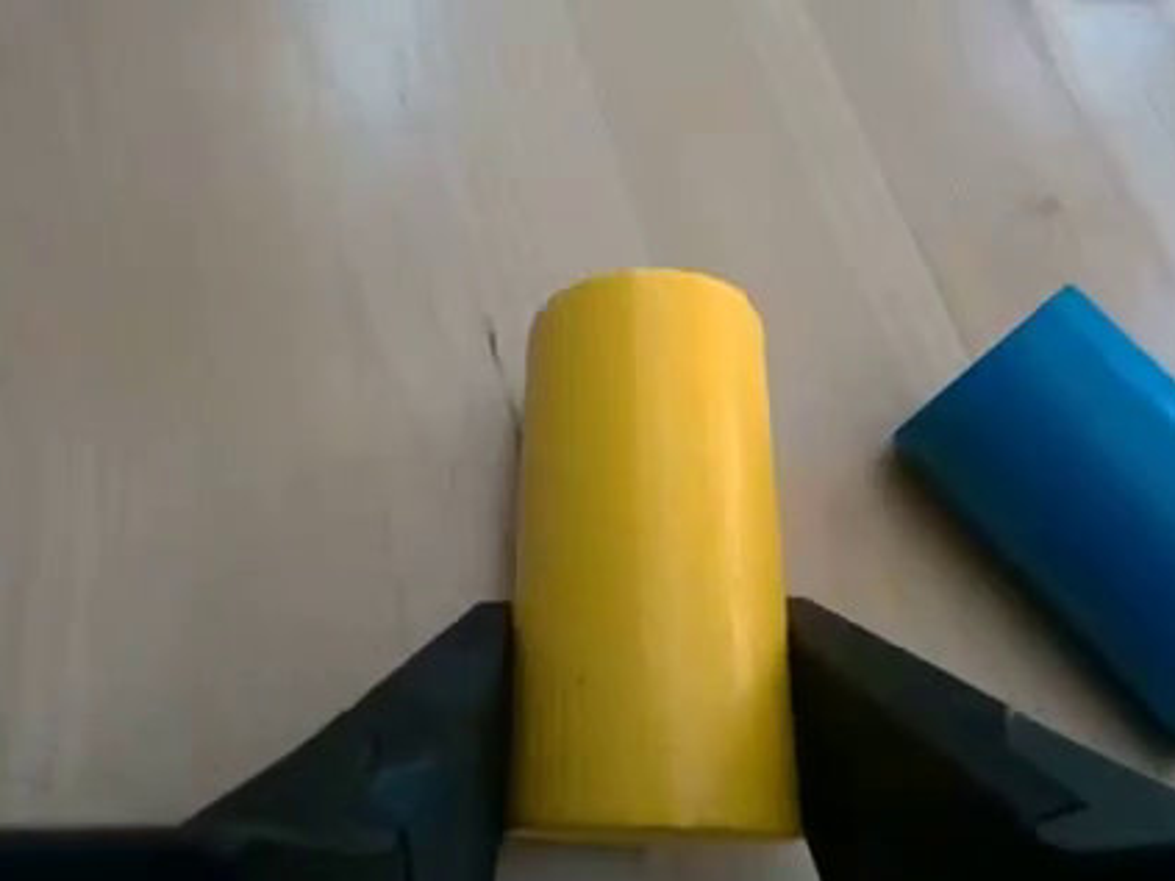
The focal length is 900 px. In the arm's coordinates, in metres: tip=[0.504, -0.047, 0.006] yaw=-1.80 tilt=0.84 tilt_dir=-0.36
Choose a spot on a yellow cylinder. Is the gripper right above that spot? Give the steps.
Yellow cylinder: pixel (648, 529)
Spot straight below the gripper: (630, 646)
Gap right in the image ≈ -0.003 m
Gap up in the image ≈ 0.005 m
Image right, in the arm's axes = (cos(yaw), sin(yaw)) = (cos(-1.80), sin(-1.80)) = (-0.227, -0.974)
Image up, in the arm's axes = (-sin(yaw), cos(yaw)) = (0.974, -0.227)
Move = gap right × image right + gap up × image up = -0.003 × (-0.227, -0.974) + 0.005 × (0.974, -0.227) = (0.006, 0.002) m
Target = tip + move = (0.504, -0.047) + (0.006, 0.002) = (0.510, -0.045) m
Length of the move = √(0.006² + 0.002²) = 0.006 m
Lined up (within 0.02 m)? 0.006 < 0.02, so yes
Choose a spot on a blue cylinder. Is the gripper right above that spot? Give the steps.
Blue cylinder: pixel (1148, 543)
Spot straight below the gripper: (630, 646)
Gap right in the image ≈ 0.056 m
Gap up in the image ≈ 0.009 m
Image right, in the arm's axes = (cos(yaw), sin(yaw)) = (cos(-1.80), sin(-1.80)) = (-0.227, -0.974)
Image up, in the arm's axes = (-sin(yaw), cos(yaw)) = (0.974, -0.227)
Move = gap right × image right + gap up × image up = 0.056 × (-0.227, -0.974) + 0.009 × (0.974, -0.227) = (-0.004, -0.057) m
Target = tip + move = (0.504, -0.047) + (-0.004, -0.057) = (0.500, -0.104) m
Length of the move = √((-0.004)² + (-0.057)²) = 0.057 m
Lined up (within 0.02 m)? 0.057 ≥ 0.02, so no
